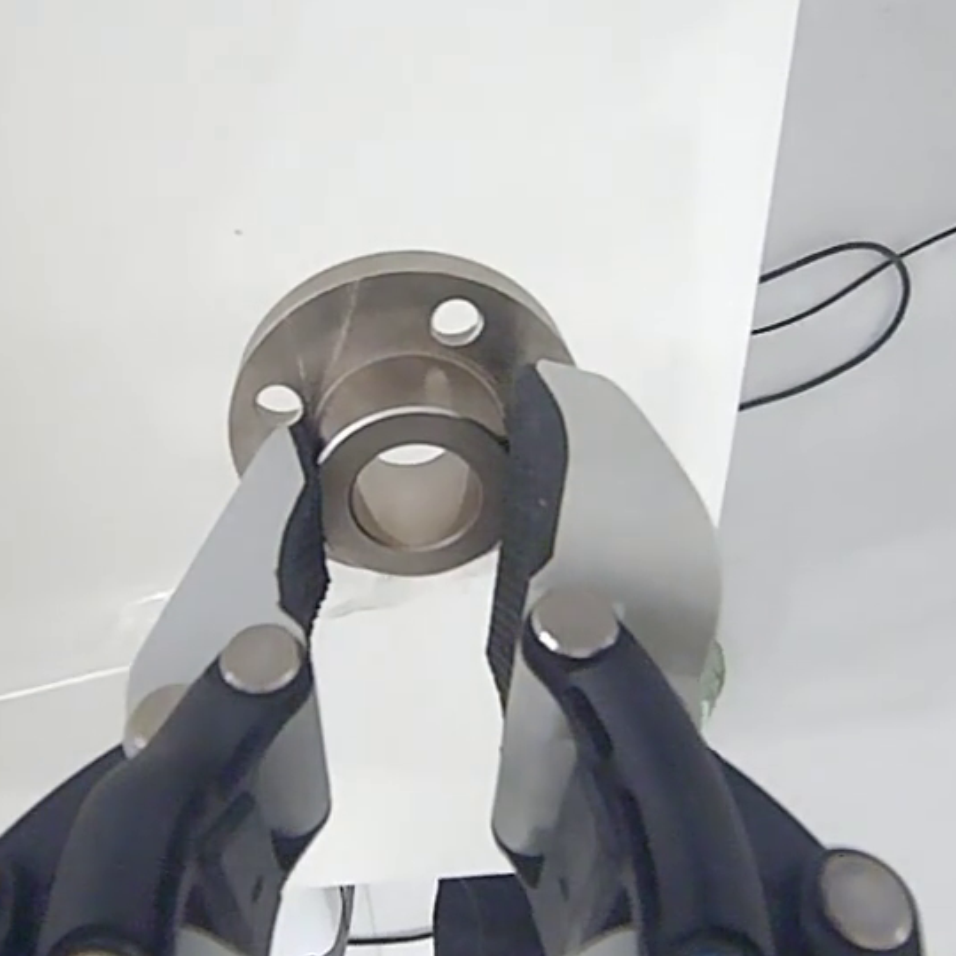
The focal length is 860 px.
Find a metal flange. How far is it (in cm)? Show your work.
Location: (403, 353)
Opposite edges: (249, 347), (505, 452)
Apparent size = √((505 - 249)² + (452 - 347)²) = 277 px
Physical size ≈ 4.0 cm
Distance = focal length × physical size / apparent size = 860 × 4.0 / 277 = 12.4 cm
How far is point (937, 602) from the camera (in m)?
1.143
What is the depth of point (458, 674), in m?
0.352
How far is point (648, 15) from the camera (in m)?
0.228
